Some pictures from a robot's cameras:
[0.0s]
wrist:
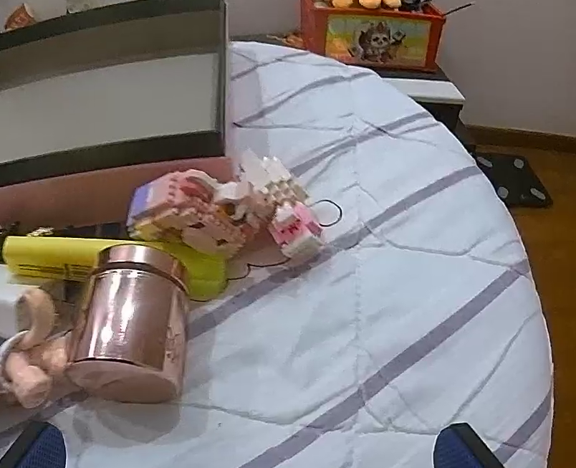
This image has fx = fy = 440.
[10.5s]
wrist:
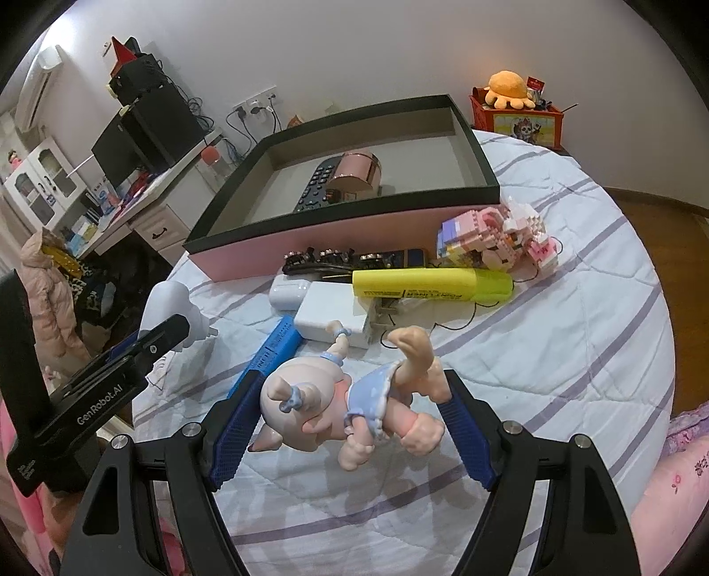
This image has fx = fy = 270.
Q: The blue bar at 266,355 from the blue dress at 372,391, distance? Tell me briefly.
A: Best guess: 0.122 m.
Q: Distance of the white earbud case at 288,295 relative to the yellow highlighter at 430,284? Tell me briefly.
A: It comes to 0.106 m.
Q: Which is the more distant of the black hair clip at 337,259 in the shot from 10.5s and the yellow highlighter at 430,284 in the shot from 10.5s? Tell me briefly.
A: Looks like the black hair clip.
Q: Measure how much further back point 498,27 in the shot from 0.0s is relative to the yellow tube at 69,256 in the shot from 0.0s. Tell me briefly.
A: Roughly 1.004 m farther from the camera.
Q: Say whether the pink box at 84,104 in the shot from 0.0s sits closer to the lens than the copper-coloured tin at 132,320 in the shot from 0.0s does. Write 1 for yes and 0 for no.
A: 0
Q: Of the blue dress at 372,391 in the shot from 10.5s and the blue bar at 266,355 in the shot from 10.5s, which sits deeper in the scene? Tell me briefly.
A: The blue bar is more distant.
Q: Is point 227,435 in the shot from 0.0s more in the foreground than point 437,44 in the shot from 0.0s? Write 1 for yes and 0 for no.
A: 1
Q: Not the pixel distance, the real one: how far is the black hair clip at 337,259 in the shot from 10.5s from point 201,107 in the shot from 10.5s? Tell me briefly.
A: Looks like 1.381 m.
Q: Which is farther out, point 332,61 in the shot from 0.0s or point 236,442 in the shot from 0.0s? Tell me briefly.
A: Point 332,61 in the shot from 0.0s is the more distant one.
